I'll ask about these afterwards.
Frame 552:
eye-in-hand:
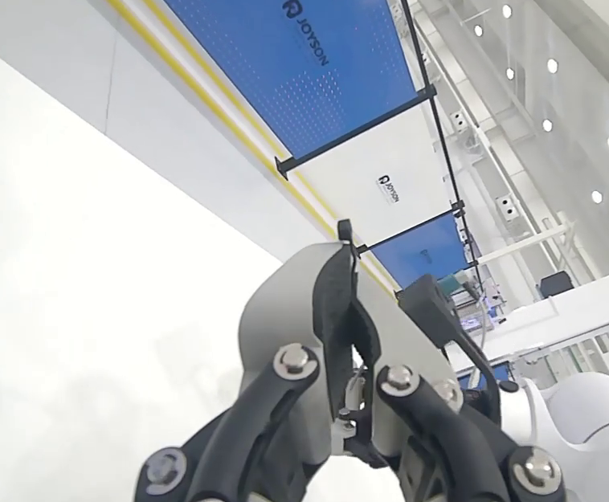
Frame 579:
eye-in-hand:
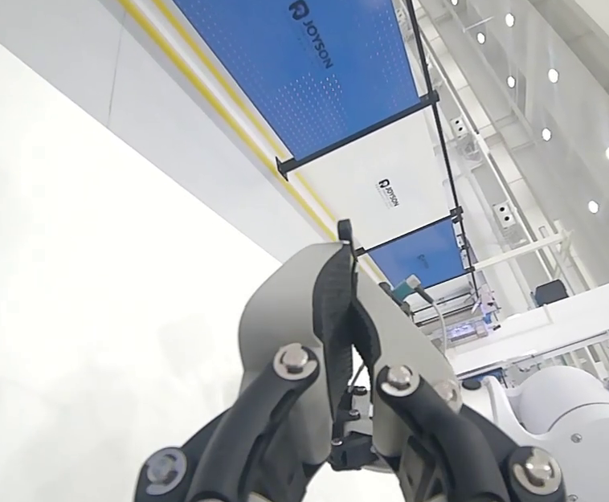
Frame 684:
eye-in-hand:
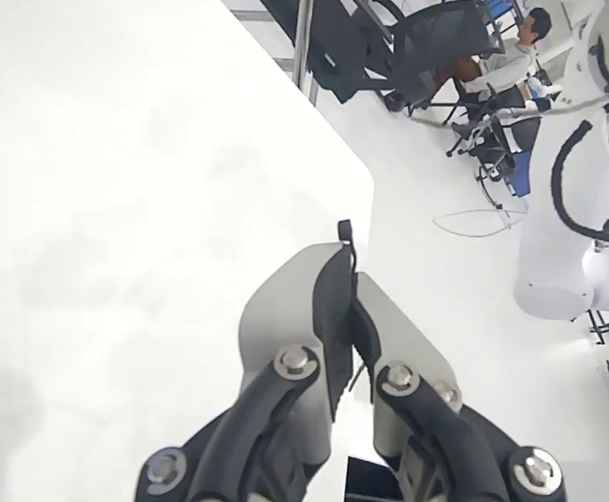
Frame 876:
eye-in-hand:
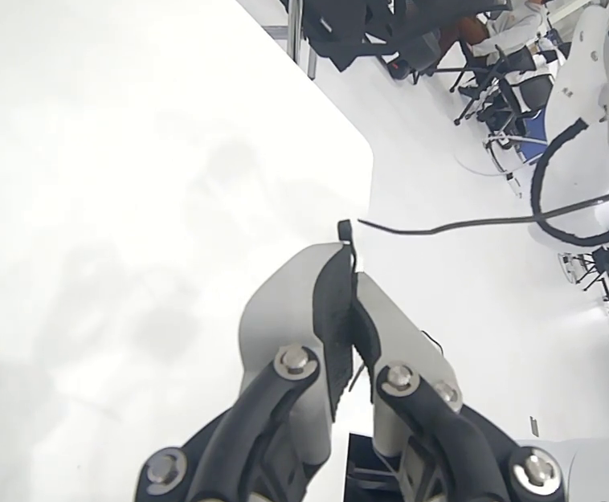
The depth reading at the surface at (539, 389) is 9 ft.
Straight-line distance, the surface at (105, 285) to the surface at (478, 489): 1 ft.
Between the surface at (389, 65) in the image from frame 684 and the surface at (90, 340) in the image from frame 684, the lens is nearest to the surface at (90, 340) in the image from frame 684.
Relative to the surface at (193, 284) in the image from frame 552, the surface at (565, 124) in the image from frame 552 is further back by 14 ft.
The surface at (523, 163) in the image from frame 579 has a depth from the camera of 17 ft.
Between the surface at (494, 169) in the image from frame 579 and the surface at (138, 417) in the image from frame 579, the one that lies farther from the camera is the surface at (494, 169) in the image from frame 579.
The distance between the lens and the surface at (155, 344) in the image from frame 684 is 1 ft.
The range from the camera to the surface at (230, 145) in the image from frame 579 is 7 ft.
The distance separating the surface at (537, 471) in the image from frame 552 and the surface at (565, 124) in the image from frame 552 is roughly 20 ft.
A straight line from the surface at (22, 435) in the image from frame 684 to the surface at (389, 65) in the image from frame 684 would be 4 ft long.
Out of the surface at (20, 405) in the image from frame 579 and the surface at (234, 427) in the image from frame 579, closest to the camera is the surface at (234, 427) in the image from frame 579.
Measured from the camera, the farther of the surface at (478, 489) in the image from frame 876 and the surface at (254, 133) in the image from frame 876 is the surface at (254, 133) in the image from frame 876.
